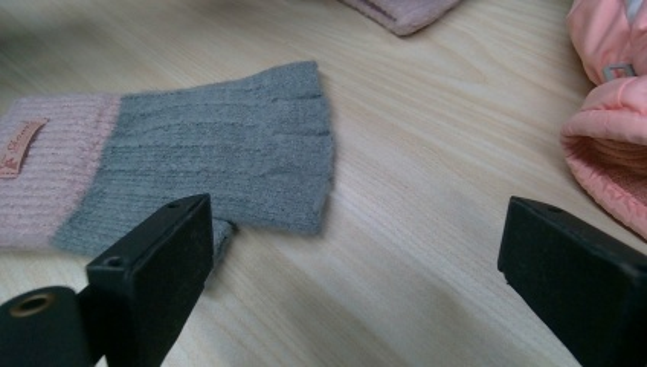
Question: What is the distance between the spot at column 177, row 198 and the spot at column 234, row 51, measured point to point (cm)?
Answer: ~9.8 cm

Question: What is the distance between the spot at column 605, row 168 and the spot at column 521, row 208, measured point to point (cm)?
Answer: ~7.8 cm

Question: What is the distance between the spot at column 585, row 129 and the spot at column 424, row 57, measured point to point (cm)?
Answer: ~9.0 cm

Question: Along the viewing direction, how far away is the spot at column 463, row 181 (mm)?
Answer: 141 mm or so.

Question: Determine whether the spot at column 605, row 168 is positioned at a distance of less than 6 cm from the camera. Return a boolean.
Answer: false

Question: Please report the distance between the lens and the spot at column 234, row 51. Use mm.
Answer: Looks like 195 mm.

